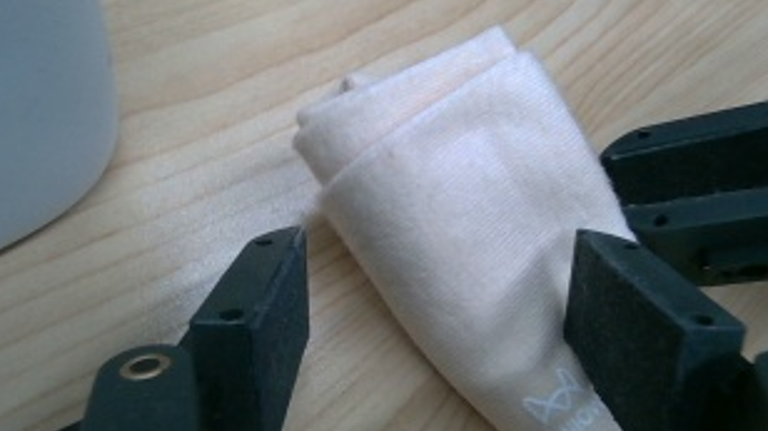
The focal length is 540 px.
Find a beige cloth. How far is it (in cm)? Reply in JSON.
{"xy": [447, 153], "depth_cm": 9.5}
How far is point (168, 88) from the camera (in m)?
0.140
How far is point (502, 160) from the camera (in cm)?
9.7
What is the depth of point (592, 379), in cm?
8.7
